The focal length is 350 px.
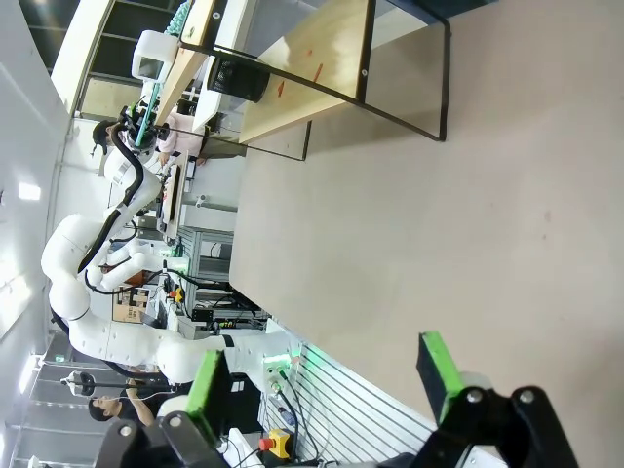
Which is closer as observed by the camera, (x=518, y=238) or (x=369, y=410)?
(x=518, y=238)

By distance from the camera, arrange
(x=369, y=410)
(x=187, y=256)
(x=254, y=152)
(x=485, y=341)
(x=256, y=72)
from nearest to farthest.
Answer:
(x=485, y=341), (x=256, y=72), (x=369, y=410), (x=254, y=152), (x=187, y=256)

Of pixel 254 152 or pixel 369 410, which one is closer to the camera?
pixel 369 410

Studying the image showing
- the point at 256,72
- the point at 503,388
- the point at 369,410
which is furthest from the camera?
the point at 369,410

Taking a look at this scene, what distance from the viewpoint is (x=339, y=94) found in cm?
35.3

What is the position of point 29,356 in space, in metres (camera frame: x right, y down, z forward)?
(-3.762, 1.530, 3.403)

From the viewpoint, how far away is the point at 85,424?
2.866m

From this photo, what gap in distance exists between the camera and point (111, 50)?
13.146ft

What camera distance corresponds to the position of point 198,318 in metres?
2.365

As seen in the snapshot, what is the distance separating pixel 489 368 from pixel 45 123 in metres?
4.471

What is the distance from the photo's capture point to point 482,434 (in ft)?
0.295

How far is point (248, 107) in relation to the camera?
0.687 metres

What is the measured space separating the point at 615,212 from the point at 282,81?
1.709 ft

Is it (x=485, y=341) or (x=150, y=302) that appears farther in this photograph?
(x=150, y=302)

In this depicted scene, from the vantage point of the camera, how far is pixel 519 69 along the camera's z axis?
0.350 meters

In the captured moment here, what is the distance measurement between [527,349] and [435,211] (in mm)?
223

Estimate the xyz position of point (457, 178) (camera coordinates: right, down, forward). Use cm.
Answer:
(19.1, -8.2, 43.1)

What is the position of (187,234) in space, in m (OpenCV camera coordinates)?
(-0.866, -0.048, 2.334)

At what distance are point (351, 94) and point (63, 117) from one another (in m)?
4.814

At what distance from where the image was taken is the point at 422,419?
58.8cm

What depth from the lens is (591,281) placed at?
10.62 inches

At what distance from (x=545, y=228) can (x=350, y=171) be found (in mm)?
383

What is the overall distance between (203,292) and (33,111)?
270.3 cm
